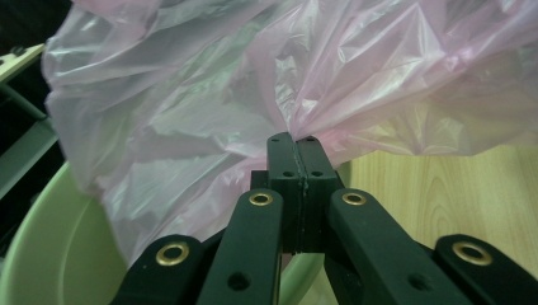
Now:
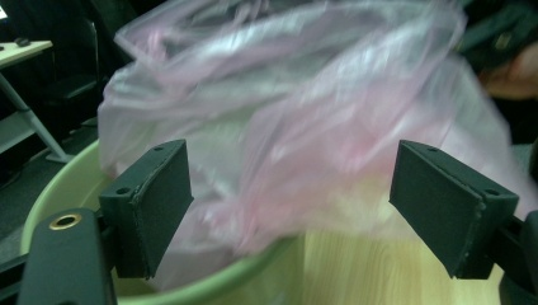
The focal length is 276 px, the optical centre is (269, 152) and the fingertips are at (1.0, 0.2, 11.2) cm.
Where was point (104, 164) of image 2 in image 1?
[82, 184]
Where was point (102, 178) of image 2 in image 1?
[86, 201]
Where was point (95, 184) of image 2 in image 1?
[81, 211]
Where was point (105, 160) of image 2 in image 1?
[82, 179]
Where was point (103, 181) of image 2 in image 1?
[89, 204]
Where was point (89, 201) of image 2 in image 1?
[76, 238]
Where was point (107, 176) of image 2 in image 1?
[90, 196]
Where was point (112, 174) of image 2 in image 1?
[96, 193]
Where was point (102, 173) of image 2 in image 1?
[82, 195]
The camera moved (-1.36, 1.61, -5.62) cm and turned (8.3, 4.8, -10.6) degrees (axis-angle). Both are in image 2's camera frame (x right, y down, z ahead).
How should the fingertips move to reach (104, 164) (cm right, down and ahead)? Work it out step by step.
Match in image 1: (82, 184)
Lens distortion: small
Without the rotation = (82, 184) rotated by (-8.3, -4.8, 10.6) degrees = (35, 188)
Shift in x = 35 - 104 = -69 px
Pixels from centre = 35 - 269 = -234 px
Depth = (focal length * move right - pixels from centre * move ahead) / shift = (276 * (-1.36) - (-234) * (-5.62)) / (-69) = (-375.36 - 1315.08) / (-69) = -1690.44 / (-69) = 24.5 cm
Right of the camera = (x - centre x) * depth / focal length = (104 - 269) * 24.5 / 276 = -14.6 cm
Down from the camera = (y - centre y) * depth / focal length = (164 - 152) * 24.5 / 276 = 1.1 cm
Offset = (right, down, depth) - fingertips = (-14.6, 1.1, 24.5) - (1.0, 0.2, 11.2) = (-15.6, 0.9, 13.3) cm
Between the fingers? no
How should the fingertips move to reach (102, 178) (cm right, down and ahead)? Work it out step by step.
Match in image 1: (86, 201)
Lens distortion: small
Without the rotation = (86, 201) rotated by (-8.3, -4.8, 10.6) degrees = (34, 207)
Shift in x = 34 - 102 = -68 px
Pixels from centre = 34 - 269 = -235 px
Depth = (focal length * move right - pixels from centre * move ahead) / shift = (276 * (-1.36) - (-235) * (-5.62)) / (-68) = (-375.36 - 1320.7) / (-68) = -1696.06 / (-68) = 24.9 cm
Right of the camera = (x - centre x) * depth / focal length = (102 - 269) * 24.9 / 276 = -15.1 cm
Down from the camera = (y - centre y) * depth / focal length = (178 - 152) * 24.9 / 276 = 2.3 cm
Offset = (right, down, depth) - fingertips = (-15.1, 2.3, 24.9) - (1.0, 0.2, 11.2) = (-16.1, 2.1, 13.7) cm
Between the fingers? no
